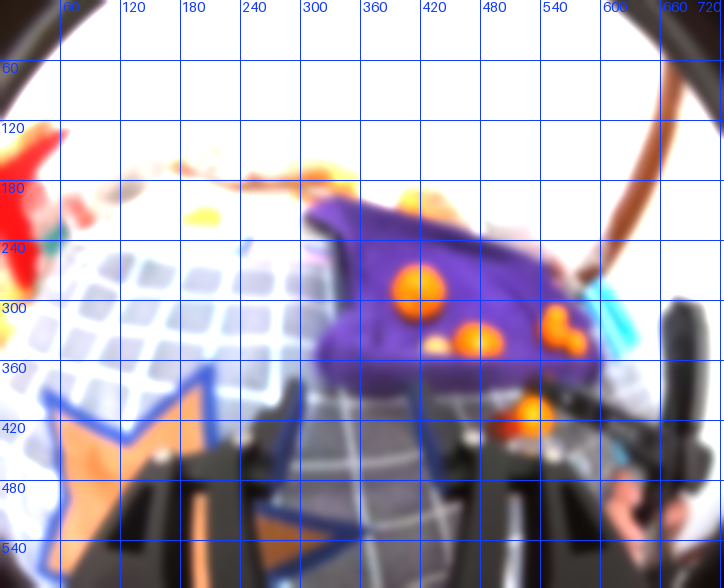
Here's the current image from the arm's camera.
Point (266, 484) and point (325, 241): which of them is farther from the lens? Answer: Point (325, 241) is further.
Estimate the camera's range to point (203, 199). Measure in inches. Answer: I'd estimate 10.8 inches.
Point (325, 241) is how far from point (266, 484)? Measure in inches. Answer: Somewhere around 9.8 inches.
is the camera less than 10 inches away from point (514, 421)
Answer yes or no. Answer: yes
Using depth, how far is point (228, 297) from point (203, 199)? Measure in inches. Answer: Looks like 6.9 inches.
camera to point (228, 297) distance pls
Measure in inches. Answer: It's about 7.4 inches away.
